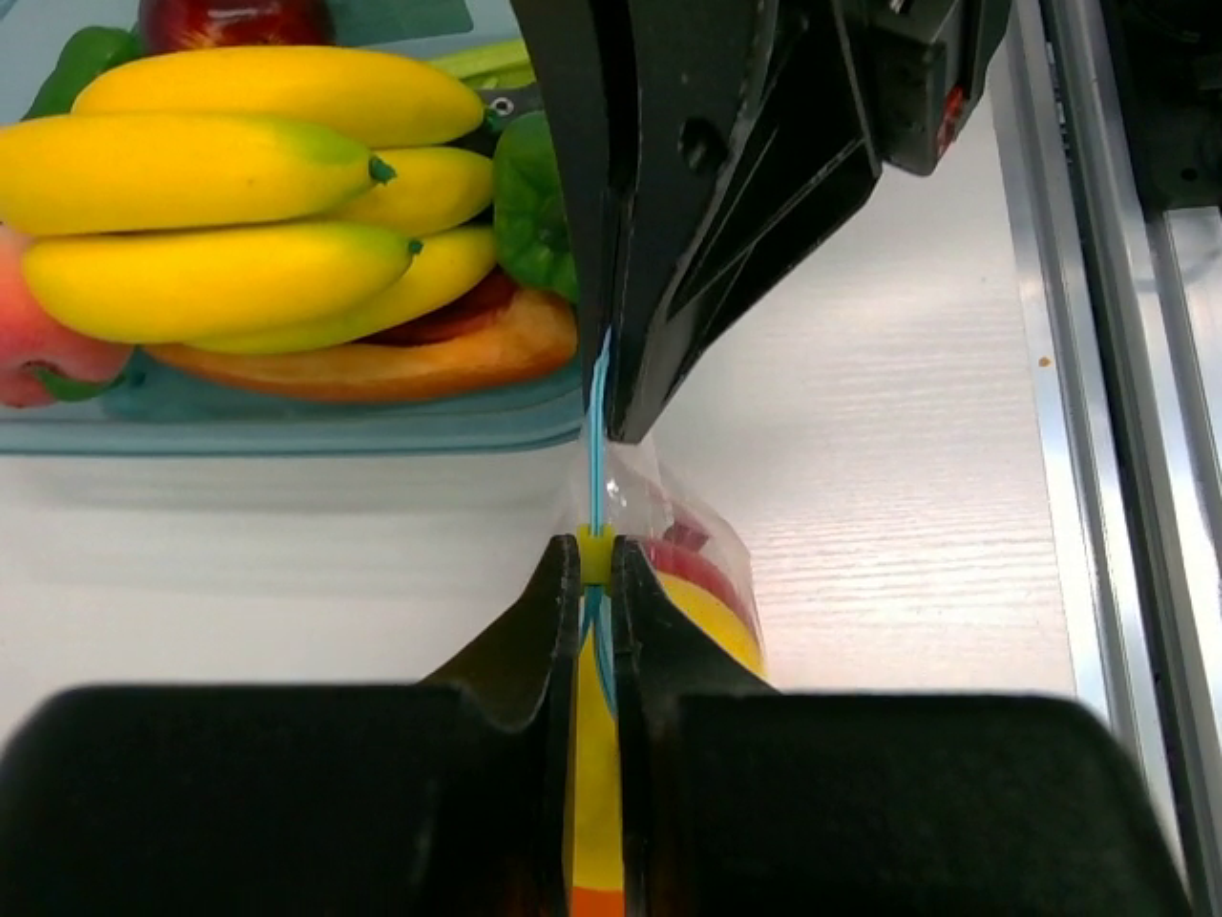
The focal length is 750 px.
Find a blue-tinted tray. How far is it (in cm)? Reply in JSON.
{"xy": [163, 411], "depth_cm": 37.2}
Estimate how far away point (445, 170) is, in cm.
29.2
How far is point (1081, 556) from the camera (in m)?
0.29
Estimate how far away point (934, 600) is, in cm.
29.8
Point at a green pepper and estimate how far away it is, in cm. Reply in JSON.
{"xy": [527, 205], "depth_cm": 28.5}
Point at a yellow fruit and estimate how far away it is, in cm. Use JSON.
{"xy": [388, 100], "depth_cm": 27.3}
